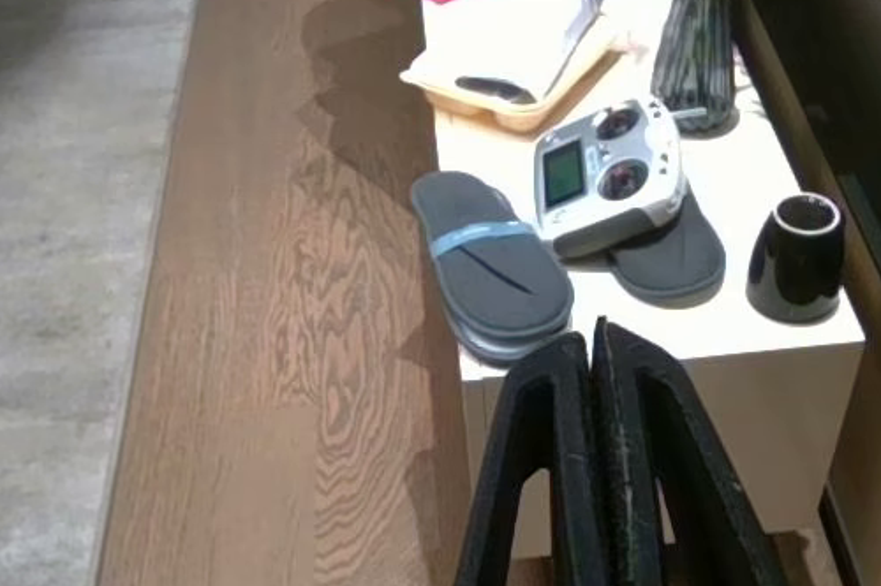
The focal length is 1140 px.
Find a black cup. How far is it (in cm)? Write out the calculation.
Position in the image: (799, 245)
Edge pixels: (789, 321), (803, 193)
Size in pixels = sqrt((803 - 789)**2 + (321 - 193)**2) = 129 px
Physical size ~ 12.1 cm
Depth = focal length * physical size / size in pixels = 1140 * 12.1 / 129 = 106.9 cm
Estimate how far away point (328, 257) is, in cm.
179.4
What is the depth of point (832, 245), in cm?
105.4
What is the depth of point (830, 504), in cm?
137.1
